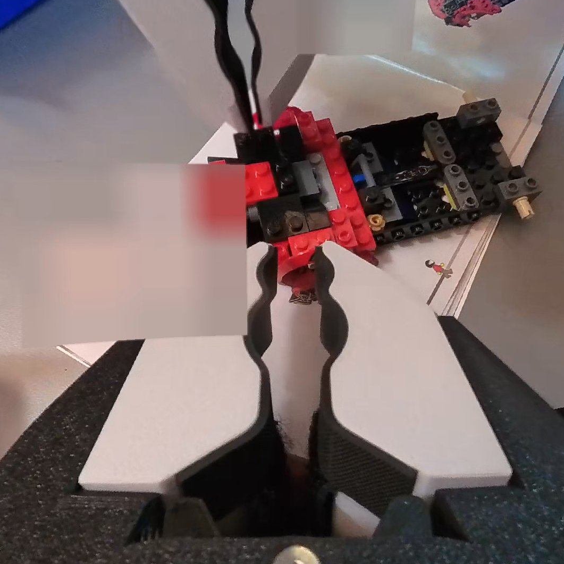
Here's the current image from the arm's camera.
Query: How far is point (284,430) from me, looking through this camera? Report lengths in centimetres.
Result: approx. 14.6 cm
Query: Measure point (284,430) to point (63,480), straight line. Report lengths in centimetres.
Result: approx. 9.0 cm
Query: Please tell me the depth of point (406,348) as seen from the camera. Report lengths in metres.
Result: approx. 0.086 m
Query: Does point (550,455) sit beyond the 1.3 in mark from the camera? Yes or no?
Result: yes
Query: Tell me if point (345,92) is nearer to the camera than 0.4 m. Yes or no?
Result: yes
